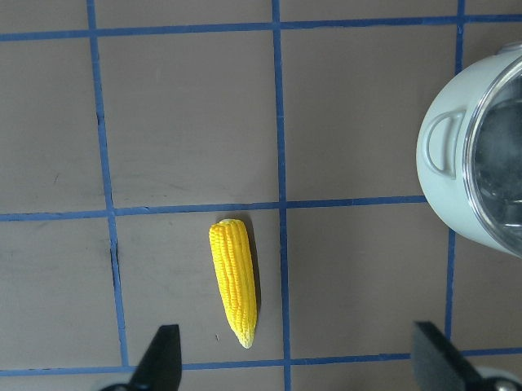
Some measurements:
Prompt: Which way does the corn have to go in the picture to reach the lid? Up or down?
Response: up

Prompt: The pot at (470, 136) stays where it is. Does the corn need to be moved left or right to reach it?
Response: right

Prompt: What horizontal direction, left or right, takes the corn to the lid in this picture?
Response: right

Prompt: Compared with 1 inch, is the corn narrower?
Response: no

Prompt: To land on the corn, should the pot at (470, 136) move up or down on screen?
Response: down

